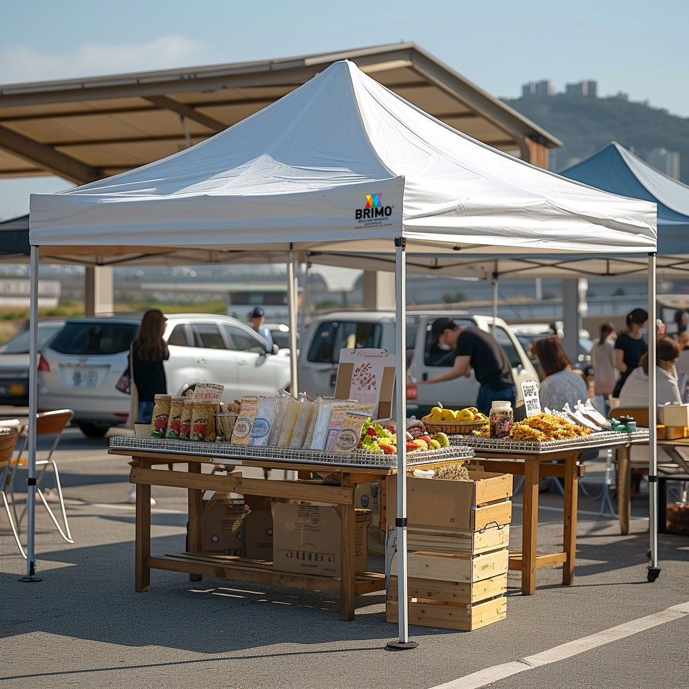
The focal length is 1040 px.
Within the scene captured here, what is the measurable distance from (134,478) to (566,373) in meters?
4.31

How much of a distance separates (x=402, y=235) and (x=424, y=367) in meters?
8.59

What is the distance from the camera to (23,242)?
9.97 metres

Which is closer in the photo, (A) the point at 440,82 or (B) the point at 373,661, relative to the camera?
(B) the point at 373,661

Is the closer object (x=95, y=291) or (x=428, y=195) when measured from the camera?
(x=428, y=195)

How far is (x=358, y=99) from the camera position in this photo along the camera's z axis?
7277 millimetres

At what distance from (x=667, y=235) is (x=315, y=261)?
145 inches

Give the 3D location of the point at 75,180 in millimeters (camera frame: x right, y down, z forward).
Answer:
(-4762, -2902, 18359)

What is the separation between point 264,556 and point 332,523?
1070mm

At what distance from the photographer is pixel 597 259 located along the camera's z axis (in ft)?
41.3

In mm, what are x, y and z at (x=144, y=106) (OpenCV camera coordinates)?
(-2847, -3383, 14742)

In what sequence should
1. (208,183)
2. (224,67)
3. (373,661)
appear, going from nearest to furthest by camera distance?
(373,661) < (208,183) < (224,67)

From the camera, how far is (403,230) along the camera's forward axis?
561 cm

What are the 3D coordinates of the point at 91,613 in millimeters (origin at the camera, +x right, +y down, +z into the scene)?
(-1555, 1654, 6359)

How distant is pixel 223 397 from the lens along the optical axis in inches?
613

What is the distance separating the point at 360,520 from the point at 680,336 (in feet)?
29.3

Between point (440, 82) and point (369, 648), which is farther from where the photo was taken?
point (440, 82)

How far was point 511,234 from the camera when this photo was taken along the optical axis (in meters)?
6.33

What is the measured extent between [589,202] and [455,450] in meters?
1.93

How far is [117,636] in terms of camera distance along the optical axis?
5.87 m

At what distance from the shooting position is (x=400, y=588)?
18.6 ft

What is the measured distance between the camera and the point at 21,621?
6176 mm

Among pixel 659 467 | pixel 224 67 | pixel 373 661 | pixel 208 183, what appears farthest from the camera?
pixel 224 67
